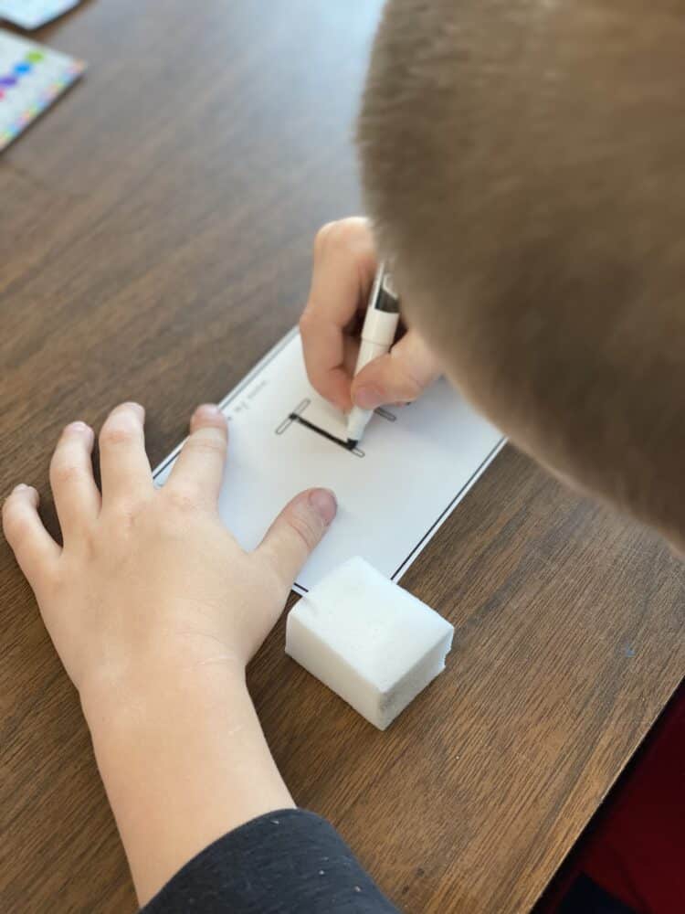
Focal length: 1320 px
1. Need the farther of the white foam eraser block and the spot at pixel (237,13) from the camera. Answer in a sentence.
In terms of distance to the camera, between the white foam eraser block and the spot at pixel (237,13) the larger belongs to the spot at pixel (237,13).
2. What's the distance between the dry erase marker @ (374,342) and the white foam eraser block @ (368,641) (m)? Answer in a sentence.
distance from the dry erase marker @ (374,342) to the white foam eraser block @ (368,641) is roughly 0.103 m
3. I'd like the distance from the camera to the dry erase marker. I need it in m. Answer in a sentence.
Along the camera's viewing axis, the dry erase marker is 0.407 m out.
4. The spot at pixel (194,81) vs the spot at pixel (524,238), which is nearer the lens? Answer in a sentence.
In this photo, of the spot at pixel (194,81) and the spot at pixel (524,238), the one closer to the camera is the spot at pixel (524,238).
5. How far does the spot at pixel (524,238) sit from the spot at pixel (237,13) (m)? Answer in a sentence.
The vector from the spot at pixel (237,13) to the spot at pixel (524,238) has a length of 0.336 m.
